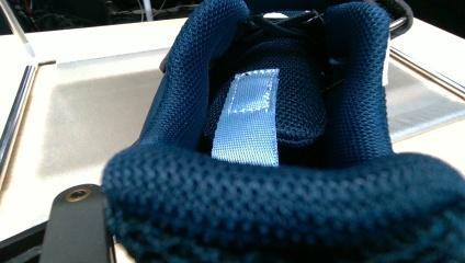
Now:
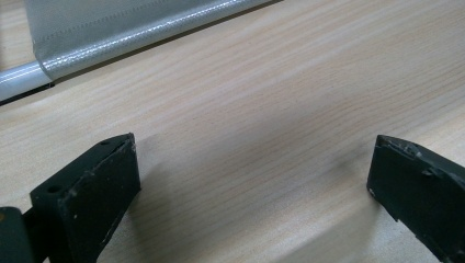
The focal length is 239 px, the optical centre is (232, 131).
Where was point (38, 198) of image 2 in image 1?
on the gripper
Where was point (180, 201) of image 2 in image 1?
out of view
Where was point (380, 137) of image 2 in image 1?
out of view
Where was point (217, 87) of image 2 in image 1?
out of view
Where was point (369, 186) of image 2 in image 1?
out of view
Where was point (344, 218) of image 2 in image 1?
out of view
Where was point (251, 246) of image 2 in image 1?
out of view
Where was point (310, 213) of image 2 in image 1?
out of view
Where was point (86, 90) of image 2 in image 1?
out of view
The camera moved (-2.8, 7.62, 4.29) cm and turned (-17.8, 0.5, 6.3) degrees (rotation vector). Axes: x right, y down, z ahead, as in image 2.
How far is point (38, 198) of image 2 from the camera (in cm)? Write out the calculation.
Match in image 1: it moves with the camera, so can't triangulate
Depth by eye: about 5.3 cm
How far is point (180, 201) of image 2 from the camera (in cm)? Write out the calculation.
Match in image 1: out of view, so can't triangulate
Depth by eye: about 9.8 cm
